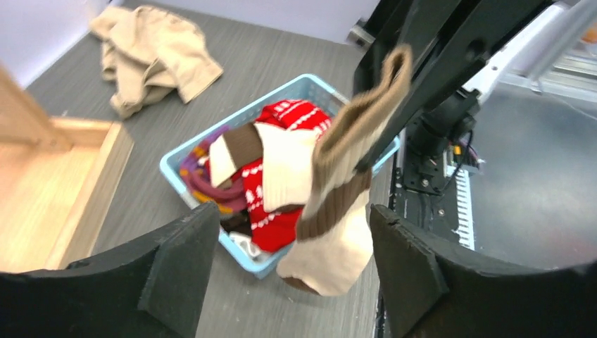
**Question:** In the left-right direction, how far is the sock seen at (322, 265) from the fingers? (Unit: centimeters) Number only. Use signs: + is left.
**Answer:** -2.6

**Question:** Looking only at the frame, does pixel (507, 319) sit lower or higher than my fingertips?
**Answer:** lower

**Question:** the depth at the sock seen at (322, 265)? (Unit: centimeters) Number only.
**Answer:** 29.4

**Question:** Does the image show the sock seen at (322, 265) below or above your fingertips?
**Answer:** below

